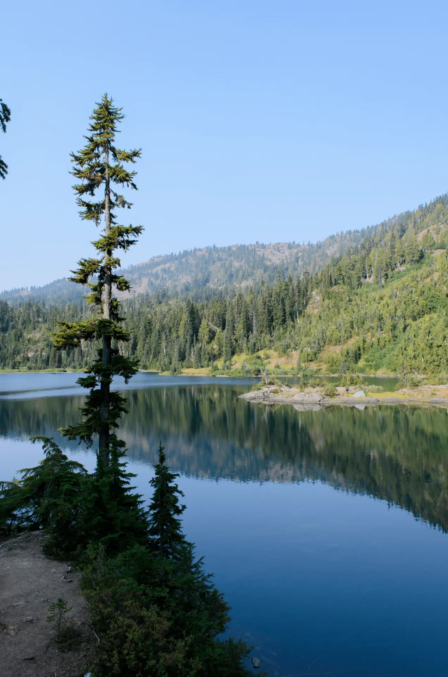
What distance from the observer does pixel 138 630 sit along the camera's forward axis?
9.59 metres

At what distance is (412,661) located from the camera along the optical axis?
1468cm

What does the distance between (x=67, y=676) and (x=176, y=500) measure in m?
6.19

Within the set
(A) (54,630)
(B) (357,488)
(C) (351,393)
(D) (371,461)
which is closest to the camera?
(A) (54,630)

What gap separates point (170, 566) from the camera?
13.2 meters

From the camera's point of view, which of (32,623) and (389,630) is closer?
(32,623)

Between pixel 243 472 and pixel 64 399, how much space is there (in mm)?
51577

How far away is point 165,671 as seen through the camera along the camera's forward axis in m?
9.46

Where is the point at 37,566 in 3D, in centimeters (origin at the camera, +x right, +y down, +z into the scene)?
(-598, 729, 1444)

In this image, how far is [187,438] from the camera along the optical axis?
50.2m

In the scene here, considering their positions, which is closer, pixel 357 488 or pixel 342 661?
pixel 342 661

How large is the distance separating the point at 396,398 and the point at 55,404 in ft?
183

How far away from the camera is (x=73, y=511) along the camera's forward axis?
52.8 feet

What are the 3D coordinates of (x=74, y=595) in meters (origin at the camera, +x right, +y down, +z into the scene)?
(-4.19, 7.18, 12.62)

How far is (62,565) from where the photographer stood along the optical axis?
574 inches

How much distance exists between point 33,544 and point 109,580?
703 cm

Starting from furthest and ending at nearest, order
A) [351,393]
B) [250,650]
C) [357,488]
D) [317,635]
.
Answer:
[351,393] → [357,488] → [317,635] → [250,650]

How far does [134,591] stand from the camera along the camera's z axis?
1085 cm

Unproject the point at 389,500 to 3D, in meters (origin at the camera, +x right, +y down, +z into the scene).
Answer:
(10.98, 10.80, 29.98)

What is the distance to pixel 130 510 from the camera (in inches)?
609

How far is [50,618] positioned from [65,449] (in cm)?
3505

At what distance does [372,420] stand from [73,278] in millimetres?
47890

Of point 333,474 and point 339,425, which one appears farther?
point 339,425
